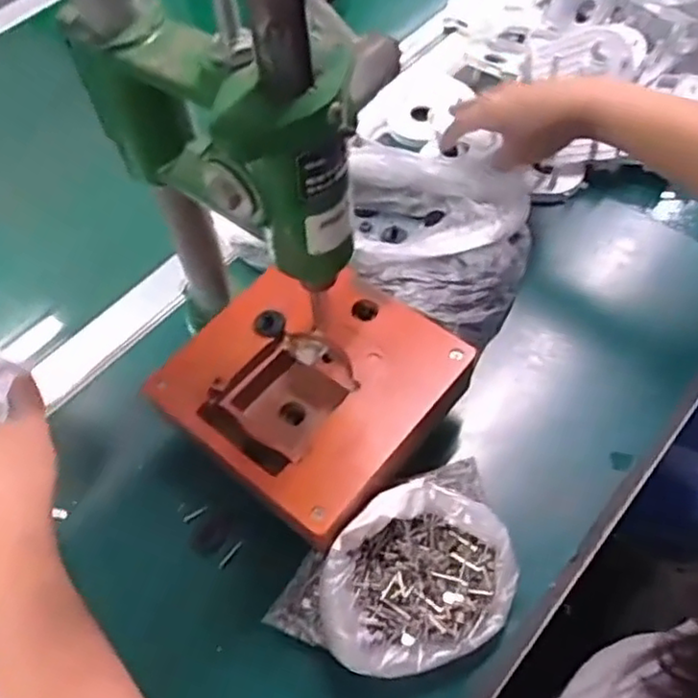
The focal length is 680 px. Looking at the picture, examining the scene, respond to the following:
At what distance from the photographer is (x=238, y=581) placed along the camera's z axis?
0.427 metres

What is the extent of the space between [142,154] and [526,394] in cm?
29.7

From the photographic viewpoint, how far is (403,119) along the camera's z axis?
2.052 feet

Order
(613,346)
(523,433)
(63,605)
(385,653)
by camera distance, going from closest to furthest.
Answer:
(63,605) < (385,653) < (523,433) < (613,346)

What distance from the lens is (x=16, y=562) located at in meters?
0.294

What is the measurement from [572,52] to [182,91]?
39.5cm

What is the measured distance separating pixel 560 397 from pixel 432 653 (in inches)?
7.77

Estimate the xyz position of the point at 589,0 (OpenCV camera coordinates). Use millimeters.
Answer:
(219, -318, 625)

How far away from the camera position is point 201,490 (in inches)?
17.84

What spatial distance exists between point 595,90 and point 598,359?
7.50 inches

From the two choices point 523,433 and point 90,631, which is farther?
point 523,433

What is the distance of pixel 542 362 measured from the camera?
497mm

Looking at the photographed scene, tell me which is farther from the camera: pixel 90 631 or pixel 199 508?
pixel 199 508

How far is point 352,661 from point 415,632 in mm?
39

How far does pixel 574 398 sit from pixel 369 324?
161 millimetres

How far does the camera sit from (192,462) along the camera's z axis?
46.0 centimetres

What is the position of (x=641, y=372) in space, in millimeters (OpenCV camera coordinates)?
(218, 17, 509)

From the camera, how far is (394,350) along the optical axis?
0.429m

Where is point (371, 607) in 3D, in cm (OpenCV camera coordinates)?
(1.3, 14.8, 39.1)

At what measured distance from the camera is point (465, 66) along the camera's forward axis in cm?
63.0

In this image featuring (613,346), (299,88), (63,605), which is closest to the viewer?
(299,88)

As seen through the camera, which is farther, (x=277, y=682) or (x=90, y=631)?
(x=277, y=682)

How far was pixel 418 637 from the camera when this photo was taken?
384 millimetres
